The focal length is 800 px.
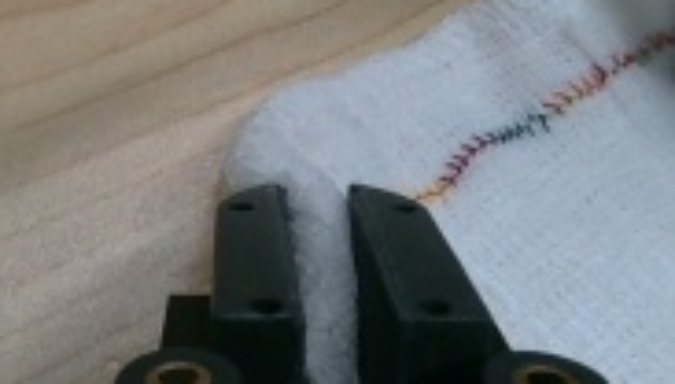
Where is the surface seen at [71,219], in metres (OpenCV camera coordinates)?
(-0.038, 0.004, 0.110)

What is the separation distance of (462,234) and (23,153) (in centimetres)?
6.4

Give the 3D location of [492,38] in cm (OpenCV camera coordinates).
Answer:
(2.7, -2.7, 14.8)

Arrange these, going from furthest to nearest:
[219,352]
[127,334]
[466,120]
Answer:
[466,120] → [127,334] → [219,352]

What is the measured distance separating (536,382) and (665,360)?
46mm

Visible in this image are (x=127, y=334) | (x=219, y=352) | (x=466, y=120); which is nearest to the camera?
(x=219, y=352)

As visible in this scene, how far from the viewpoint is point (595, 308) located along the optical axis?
0.113 m

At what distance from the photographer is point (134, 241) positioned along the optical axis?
0.366 ft

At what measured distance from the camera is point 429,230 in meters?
0.092

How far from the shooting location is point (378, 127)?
12.2 cm

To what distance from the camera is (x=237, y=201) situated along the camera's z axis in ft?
0.320

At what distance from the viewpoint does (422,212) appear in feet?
0.314

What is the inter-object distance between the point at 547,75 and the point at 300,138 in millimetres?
55

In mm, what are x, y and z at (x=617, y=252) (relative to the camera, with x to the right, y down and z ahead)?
(41, 9, 123)

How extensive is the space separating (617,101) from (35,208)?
0.330 feet

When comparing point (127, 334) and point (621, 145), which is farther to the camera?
point (621, 145)

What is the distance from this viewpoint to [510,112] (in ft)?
0.452

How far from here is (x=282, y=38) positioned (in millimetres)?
144

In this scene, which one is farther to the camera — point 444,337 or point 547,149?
point 547,149

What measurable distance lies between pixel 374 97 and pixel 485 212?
2.5 cm

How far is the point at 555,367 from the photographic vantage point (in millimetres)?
74

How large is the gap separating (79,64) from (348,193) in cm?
5.3

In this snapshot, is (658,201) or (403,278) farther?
(658,201)
